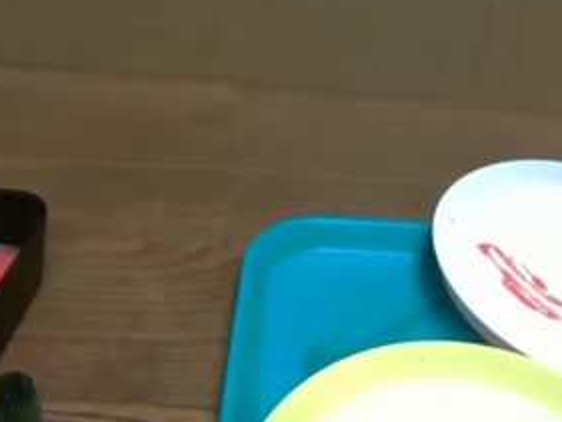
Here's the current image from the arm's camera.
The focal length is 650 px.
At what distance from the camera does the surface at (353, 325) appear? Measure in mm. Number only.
346

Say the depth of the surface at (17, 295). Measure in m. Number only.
0.333

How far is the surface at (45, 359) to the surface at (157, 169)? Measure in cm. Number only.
18.1

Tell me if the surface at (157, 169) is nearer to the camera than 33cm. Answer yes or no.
no

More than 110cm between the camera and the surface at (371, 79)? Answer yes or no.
no

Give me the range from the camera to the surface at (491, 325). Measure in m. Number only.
0.313

